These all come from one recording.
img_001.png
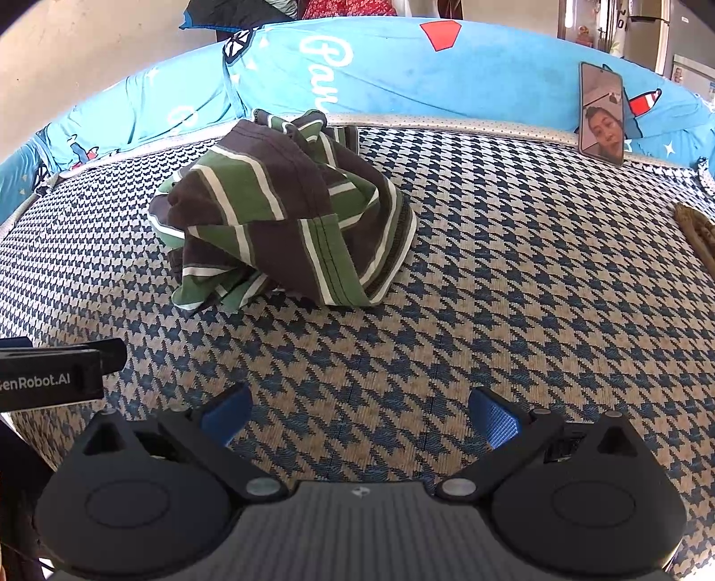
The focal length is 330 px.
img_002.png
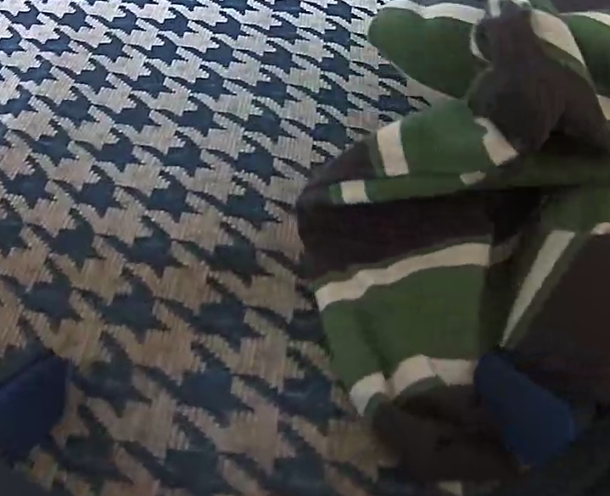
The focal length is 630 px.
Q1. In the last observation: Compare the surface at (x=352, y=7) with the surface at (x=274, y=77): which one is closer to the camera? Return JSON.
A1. {"result": "surface at (x=274, y=77)"}

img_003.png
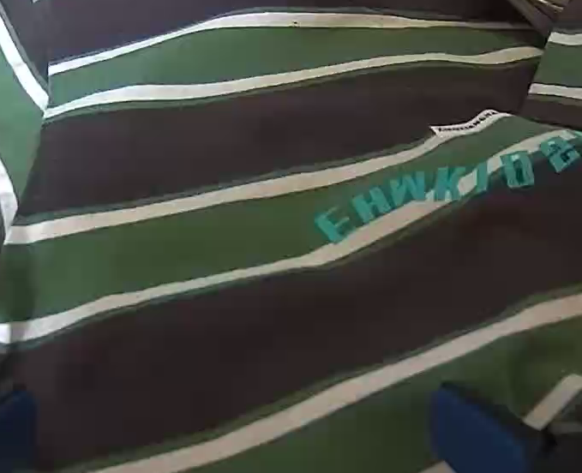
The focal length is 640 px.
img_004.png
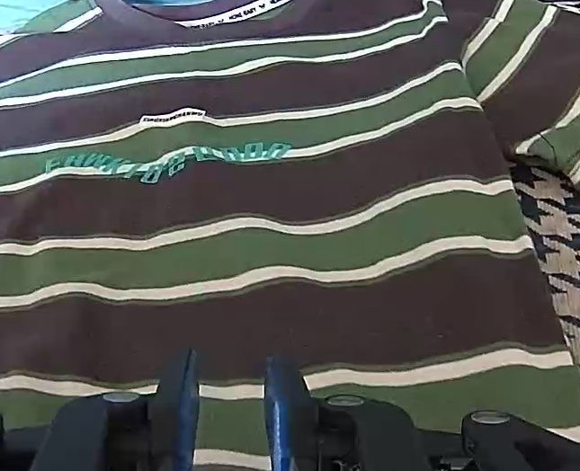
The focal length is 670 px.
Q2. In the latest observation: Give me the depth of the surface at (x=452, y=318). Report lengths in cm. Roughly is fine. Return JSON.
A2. {"result_cm": 24}

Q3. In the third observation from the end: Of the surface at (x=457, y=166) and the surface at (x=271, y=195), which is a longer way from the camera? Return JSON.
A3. {"result": "surface at (x=271, y=195)"}

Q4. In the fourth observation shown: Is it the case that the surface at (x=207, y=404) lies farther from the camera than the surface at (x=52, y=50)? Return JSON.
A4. {"result": false}

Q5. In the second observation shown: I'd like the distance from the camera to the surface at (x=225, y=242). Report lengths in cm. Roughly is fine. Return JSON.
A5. {"result_cm": 19}

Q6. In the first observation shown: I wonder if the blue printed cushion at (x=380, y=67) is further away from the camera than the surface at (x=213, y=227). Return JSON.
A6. {"result": true}

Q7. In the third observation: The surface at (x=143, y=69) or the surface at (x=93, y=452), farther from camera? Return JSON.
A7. {"result": "surface at (x=143, y=69)"}

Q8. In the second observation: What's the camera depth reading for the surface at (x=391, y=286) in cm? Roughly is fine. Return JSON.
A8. {"result_cm": 15}

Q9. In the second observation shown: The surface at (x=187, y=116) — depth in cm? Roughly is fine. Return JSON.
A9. {"result_cm": 23}

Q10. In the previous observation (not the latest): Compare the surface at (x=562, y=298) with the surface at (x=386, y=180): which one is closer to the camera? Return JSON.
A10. {"result": "surface at (x=562, y=298)"}

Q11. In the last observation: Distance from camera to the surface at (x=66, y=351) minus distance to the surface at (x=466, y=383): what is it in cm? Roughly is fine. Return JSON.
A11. {"result_cm": 4}

